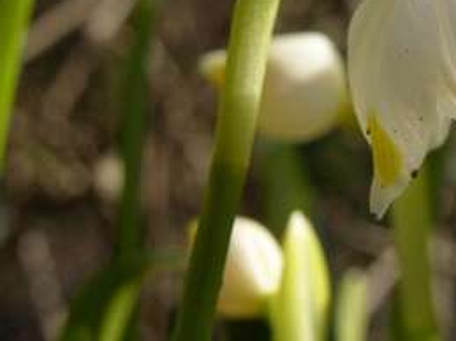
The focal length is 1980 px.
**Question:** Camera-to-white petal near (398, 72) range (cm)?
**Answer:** 16.4 cm

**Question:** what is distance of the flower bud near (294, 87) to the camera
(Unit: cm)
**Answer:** 22.0 cm

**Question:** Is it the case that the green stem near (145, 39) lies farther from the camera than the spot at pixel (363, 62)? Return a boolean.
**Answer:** True

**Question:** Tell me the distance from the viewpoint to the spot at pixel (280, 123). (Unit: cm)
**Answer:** 22.1 cm

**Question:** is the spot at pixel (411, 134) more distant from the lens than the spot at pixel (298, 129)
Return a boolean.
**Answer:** False

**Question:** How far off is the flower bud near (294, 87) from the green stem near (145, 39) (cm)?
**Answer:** 3.5 cm

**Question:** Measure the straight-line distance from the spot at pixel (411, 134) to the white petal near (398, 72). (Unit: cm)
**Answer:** 0.5 cm

